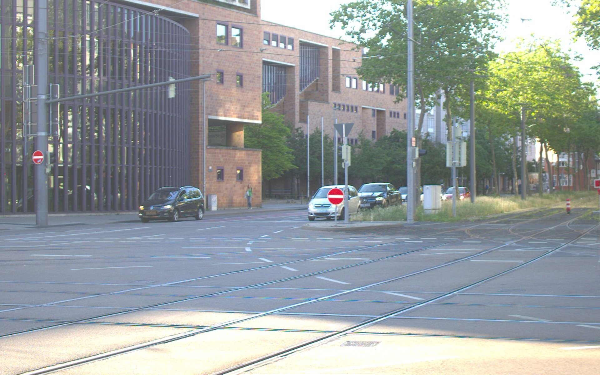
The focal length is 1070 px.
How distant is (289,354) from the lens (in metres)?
10.2

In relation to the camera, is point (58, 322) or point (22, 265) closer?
point (58, 322)

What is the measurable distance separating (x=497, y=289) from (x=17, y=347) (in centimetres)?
820

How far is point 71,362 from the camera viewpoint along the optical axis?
32.3 ft

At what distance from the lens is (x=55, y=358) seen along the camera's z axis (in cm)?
1004

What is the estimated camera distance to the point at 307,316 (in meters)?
13.3

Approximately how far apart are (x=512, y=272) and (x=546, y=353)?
9923 mm

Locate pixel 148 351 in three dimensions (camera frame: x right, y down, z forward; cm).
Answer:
(-147, 164, 1052)

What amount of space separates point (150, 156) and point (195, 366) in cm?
5268

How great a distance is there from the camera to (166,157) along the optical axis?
6334cm

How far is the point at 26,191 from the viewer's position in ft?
179

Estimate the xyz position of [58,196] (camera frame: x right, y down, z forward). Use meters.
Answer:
(-10.77, 0.58, 48.16)

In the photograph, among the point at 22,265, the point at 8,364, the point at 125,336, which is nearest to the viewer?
the point at 8,364

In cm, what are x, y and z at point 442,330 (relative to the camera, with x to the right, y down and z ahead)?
(161, 162, 1190)

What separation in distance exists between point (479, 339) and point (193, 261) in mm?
12999

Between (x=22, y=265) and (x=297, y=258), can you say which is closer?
(x=22, y=265)

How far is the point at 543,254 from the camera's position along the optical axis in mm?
24609

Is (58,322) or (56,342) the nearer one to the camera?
(56,342)

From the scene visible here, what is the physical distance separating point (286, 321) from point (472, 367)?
3.84m

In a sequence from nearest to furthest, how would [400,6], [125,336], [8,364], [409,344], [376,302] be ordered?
1. [8,364]
2. [409,344]
3. [125,336]
4. [376,302]
5. [400,6]

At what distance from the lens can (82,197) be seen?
2241 inches

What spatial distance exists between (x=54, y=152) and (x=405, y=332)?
37996 millimetres

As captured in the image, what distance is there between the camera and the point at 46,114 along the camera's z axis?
1918 inches
